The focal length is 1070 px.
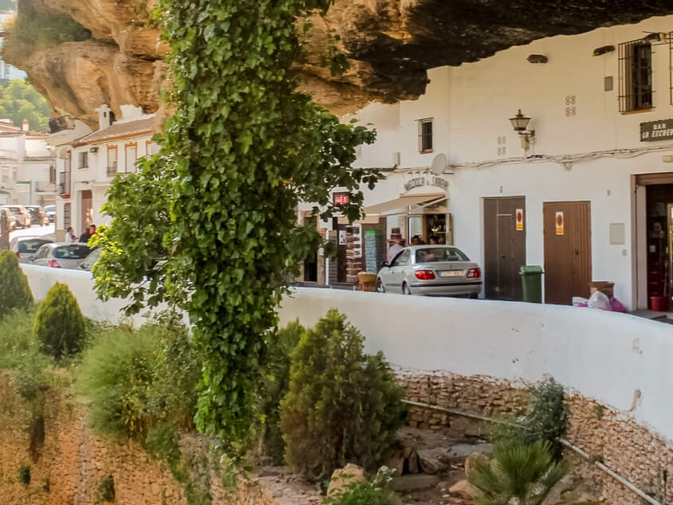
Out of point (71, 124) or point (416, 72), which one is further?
point (71, 124)

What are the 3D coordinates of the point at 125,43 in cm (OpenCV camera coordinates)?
(-501, -496, 2486)

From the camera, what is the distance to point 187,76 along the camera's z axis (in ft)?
34.1

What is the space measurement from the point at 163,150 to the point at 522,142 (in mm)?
11030

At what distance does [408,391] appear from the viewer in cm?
1249

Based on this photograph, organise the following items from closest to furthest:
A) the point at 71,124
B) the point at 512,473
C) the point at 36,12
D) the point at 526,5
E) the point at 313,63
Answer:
1. the point at 512,473
2. the point at 526,5
3. the point at 313,63
4. the point at 36,12
5. the point at 71,124

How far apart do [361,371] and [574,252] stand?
31.1 ft

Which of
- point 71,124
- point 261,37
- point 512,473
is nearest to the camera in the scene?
point 512,473

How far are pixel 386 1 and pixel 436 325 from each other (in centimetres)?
564

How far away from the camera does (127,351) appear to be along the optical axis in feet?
45.3

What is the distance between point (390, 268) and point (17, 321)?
724cm

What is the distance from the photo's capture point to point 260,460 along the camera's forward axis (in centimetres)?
1127

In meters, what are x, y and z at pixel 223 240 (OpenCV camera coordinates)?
(-1.12, -0.13, 10.48)

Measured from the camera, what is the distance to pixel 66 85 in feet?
103

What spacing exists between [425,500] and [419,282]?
10.7 m

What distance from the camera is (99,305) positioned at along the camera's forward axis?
18.4m

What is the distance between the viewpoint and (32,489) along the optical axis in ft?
54.4

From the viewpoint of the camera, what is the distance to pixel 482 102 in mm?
21385

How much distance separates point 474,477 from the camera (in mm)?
8758

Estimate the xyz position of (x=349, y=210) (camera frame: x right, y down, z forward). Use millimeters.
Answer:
(130, -446, 11137)

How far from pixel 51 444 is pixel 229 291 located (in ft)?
22.1

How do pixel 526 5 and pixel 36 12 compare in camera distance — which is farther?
pixel 36 12

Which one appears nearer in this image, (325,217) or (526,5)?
(325,217)
